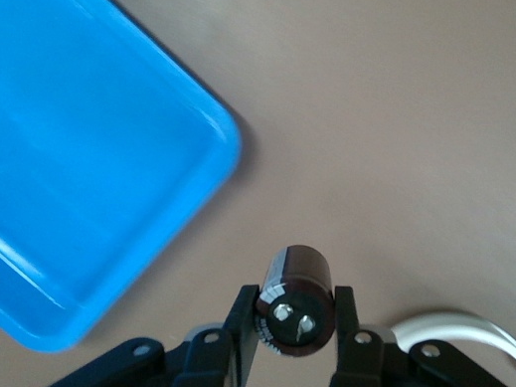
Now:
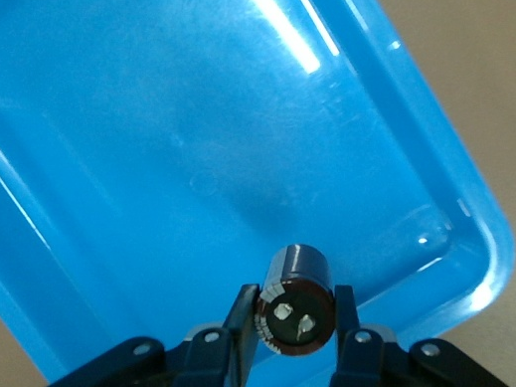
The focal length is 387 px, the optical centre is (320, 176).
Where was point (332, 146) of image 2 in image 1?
[113, 90]
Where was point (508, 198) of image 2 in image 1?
[243, 92]
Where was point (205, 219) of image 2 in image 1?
[48, 165]
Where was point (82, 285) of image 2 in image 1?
out of view
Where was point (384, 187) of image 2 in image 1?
[156, 109]
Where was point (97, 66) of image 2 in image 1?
out of view
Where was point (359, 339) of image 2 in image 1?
on the gripper
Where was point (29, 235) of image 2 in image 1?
out of view
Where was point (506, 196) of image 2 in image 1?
[241, 91]
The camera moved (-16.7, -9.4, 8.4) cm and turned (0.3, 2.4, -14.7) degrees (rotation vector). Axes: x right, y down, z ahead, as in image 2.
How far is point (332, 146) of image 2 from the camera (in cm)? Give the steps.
Match in image 1: (113, 90)
Lens distortion: small
Corrected for the turn = (113, 90) rotated by (-0.3, -2.4, 14.7) degrees = (121, 37)
Parallax in x = 121 - 332 = -211 px
Pixels from centre = 121 - 320 = -199 px
Depth = (focal length * move right - pixels from centre * move ahead) / parallax = (387 * (-16.7) - (-199) * 8.4) / (-211) = (-6462.9 - (-1671.6)) / (-211) = -4791.3 / (-211) = 22.7 cm
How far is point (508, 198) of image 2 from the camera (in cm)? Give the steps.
Match in image 1: (243, 92)
Lens distortion: small
Corrected for the turn = (243, 92) rotated by (-0.3, -2.4, 14.7) degrees = (250, 74)
Parallax in x = 250 - 508 = -258 px
Pixels from centre = 250 - 320 = -70 px
Depth = (focal length * move right - pixels from centre * move ahead) / parallax = (387 * (-16.7) - (-70) * 8.4) / (-258) = (-6462.9 - (-588)) / (-258) = -5874.9 / (-258) = 22.8 cm
